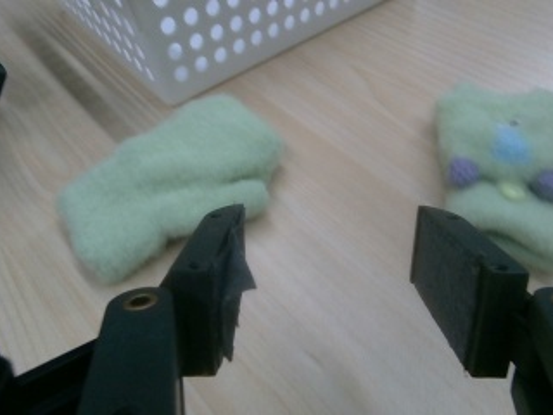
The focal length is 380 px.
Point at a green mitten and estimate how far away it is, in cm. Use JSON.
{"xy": [192, 168], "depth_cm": 19.0}
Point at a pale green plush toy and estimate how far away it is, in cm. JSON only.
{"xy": [515, 166], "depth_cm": 18.6}
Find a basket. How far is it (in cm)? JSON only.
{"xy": [184, 44], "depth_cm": 22.2}
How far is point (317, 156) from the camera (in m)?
0.22
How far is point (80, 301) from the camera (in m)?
0.17
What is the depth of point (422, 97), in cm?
25.2
